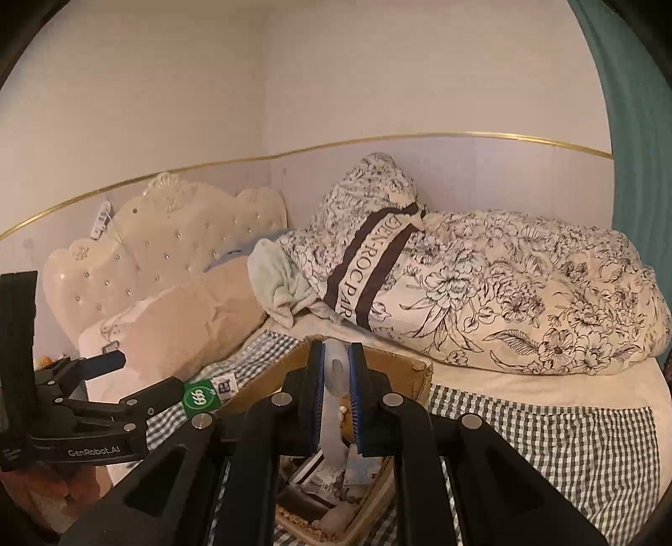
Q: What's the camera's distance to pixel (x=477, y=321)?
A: about 0.481 metres
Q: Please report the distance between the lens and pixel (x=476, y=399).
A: about 0.421 metres
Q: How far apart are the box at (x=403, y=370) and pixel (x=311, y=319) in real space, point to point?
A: about 0.458 metres
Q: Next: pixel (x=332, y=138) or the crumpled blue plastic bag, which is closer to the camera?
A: crumpled blue plastic bag not visible
